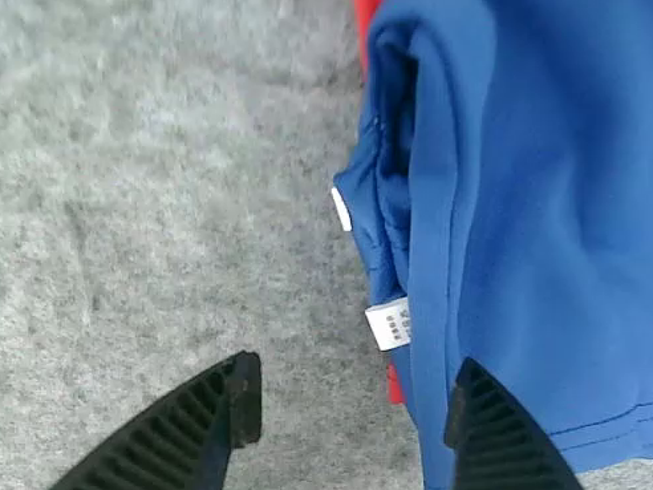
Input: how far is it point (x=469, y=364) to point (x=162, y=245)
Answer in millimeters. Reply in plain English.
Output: The distance of point (x=469, y=364) from point (x=162, y=245) is about 115 millimeters.
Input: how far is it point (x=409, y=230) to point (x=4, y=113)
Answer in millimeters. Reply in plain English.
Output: The distance of point (x=409, y=230) from point (x=4, y=113) is about 129 millimeters.
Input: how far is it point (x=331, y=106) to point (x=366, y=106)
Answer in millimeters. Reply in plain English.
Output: The distance of point (x=331, y=106) from point (x=366, y=106) is about 38 millimeters.
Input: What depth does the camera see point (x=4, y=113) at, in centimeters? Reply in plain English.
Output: Point (x=4, y=113) is at a depth of 18.2 centimeters.
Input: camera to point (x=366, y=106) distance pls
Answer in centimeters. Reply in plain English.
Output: The distance from the camera to point (x=366, y=106) is 14.6 centimeters.
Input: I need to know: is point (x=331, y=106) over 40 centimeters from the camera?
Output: Nope.
